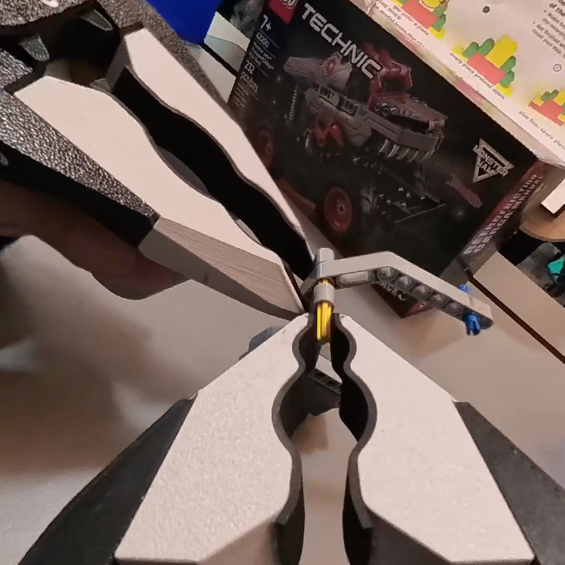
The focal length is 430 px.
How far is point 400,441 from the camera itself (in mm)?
78

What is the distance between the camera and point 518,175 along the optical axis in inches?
10.62

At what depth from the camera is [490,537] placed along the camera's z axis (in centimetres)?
5.8

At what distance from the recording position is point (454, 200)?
297 mm

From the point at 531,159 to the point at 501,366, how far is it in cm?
17.6

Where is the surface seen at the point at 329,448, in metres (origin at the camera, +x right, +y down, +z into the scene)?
(0.025, 0.085, 0.204)

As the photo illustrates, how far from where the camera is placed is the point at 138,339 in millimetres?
208

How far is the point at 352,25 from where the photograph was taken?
0.343m

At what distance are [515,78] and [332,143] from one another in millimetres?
196

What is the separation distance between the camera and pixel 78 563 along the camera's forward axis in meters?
0.060

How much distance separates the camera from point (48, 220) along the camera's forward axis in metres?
0.137

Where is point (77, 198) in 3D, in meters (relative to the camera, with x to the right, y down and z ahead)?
(-0.051, -0.019, 0.121)

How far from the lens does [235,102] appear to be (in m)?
0.435

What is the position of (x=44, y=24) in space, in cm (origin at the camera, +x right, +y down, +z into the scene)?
(-6.1, -6.5, 13.5)
